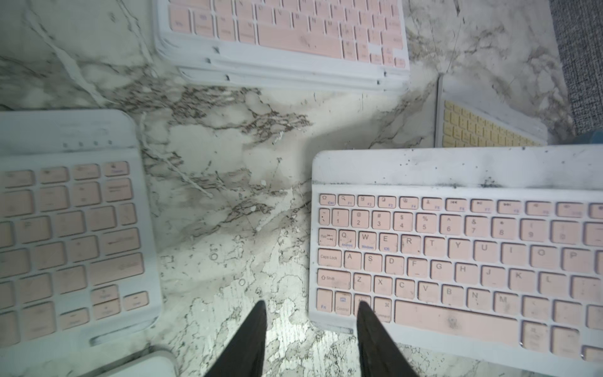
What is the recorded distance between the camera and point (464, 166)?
0.498 ft

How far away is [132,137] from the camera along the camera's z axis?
0.153 meters

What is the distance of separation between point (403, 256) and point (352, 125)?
131 mm

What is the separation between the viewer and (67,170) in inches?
5.52

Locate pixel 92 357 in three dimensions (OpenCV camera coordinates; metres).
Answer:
(-0.142, 0.101, 0.138)

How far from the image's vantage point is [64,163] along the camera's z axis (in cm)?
14.0

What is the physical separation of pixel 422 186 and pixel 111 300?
0.231 meters

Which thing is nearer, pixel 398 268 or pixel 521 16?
pixel 398 268

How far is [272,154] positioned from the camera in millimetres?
192

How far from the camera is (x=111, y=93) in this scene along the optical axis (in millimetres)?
154

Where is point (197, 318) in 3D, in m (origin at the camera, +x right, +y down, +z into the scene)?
(-0.084, 0.090, 0.161)

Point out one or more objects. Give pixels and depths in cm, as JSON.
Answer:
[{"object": "yellow keypad", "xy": [482, 130], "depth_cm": 29.9}]

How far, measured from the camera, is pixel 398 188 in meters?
0.163

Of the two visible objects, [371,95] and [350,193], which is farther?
[371,95]

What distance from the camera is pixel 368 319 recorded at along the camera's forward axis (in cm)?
7.7

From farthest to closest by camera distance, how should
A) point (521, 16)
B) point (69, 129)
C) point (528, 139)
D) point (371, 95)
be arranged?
point (521, 16) > point (528, 139) > point (371, 95) > point (69, 129)

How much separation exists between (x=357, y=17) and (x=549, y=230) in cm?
22.9

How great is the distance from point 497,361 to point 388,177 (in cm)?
13.6
